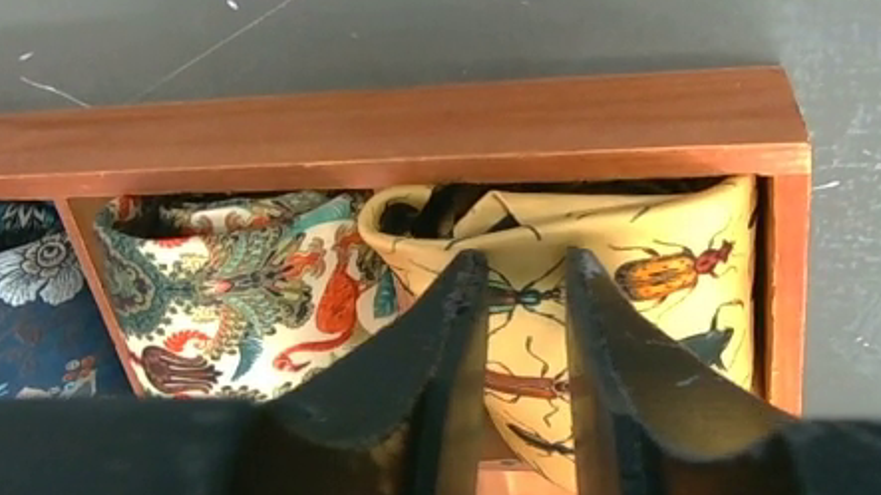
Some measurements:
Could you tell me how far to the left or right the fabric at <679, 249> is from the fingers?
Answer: Approximately 1.2 in to the right.
